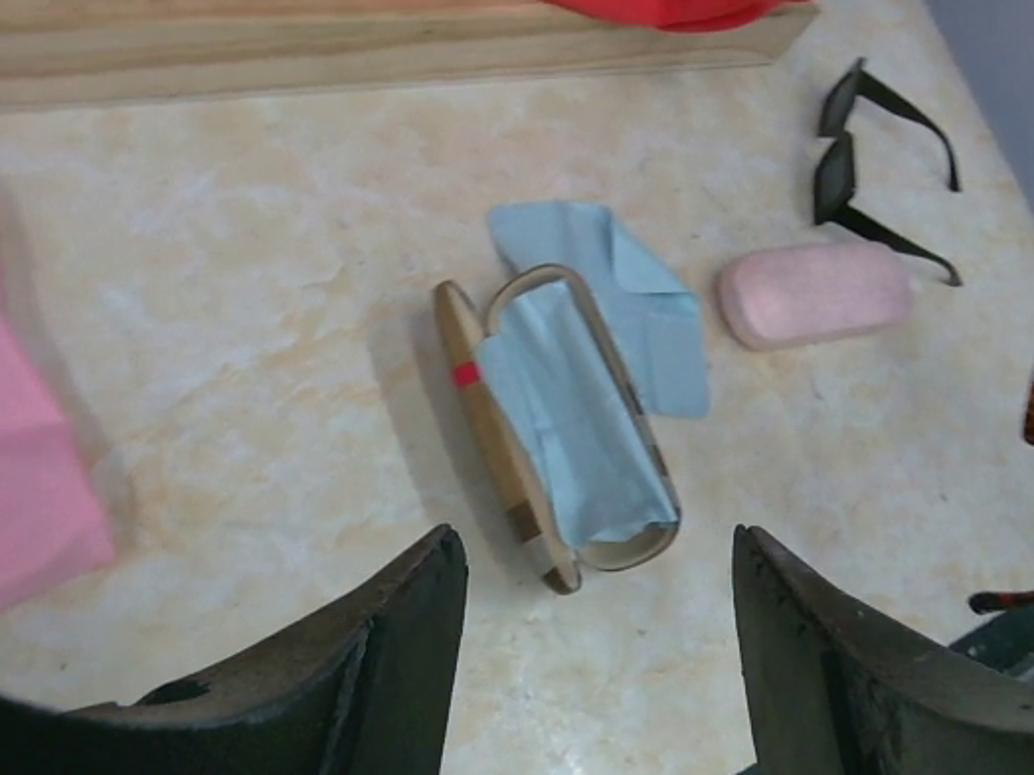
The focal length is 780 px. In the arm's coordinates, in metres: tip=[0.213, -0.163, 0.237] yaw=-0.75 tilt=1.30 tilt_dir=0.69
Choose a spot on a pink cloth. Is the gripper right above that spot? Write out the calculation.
Pink cloth: at (28, 524)
Going straight down, the gripper lands at: (392, 672)
Offset right in the picture ≈ -0.141 m
Offset up in the picture ≈ 0.040 m
Picture right, in the arm's axes = (cos(yaw), sin(yaw)) = (cos(-0.75), sin(-0.75)) = (0.732, -0.682)
Picture up, in the arm's axes = (-sin(yaw), cos(yaw)) = (0.682, 0.732)
Move = offset right · picture right + offset up · picture up = -0.141 · (0.732, -0.682) + 0.040 · (0.682, 0.732) = (-0.076, 0.125) m
Goal = tip + move = (0.213, -0.163) + (-0.076, 0.125) = (0.137, -0.038) m
Distance to move = √((-0.076)² + 0.125²) = 0.146 m
Lined up (within 0.02 m)? 0.146 ≥ 0.02, so no
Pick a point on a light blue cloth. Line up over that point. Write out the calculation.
Light blue cloth: at (653, 319)
Going straight down, the gripper lands at: (392, 672)
Offset right in the picture ≈ 0.133 m
Offset up in the picture ≈ 0.213 m
Picture right, in the arm's axes = (cos(yaw), sin(yaw)) = (cos(-0.75), sin(-0.75)) = (0.732, -0.682)
Picture up, in the arm's axes = (-sin(yaw), cos(yaw)) = (0.682, 0.732)
Move = offset right · picture right + offset up · picture up = 0.133 · (0.732, -0.682) + 0.213 · (0.682, 0.732) = (0.243, 0.065) m
Goal = tip + move = (0.213, -0.163) + (0.243, 0.065) = (0.456, -0.098) m
Distance to move = √(0.243² + 0.065²) = 0.252 m
Lined up already (within 0.02 m)? 0.252 ≥ 0.02, so no
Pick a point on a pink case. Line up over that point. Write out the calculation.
Pink case: at (825, 289)
Going straight down, the gripper lands at: (392, 672)
Offset right in the picture ≈ 0.240 m
Offset up in the picture ≈ 0.244 m
Picture right, in the arm's axes = (cos(yaw), sin(yaw)) = (cos(-0.75), sin(-0.75)) = (0.732, -0.682)
Picture up, in the arm's axes = (-sin(yaw), cos(yaw)) = (0.682, 0.732)
Move = offset right · picture right + offset up · picture up = 0.240 · (0.732, -0.682) + 0.244 · (0.682, 0.732) = (0.342, 0.015) m
Goal = tip + move = (0.213, -0.163) + (0.342, 0.015) = (0.555, -0.148) m
Distance to move = √(0.342² + 0.015²) = 0.342 m
Lined up already (within 0.02 m)? 0.342 ≥ 0.02, so no
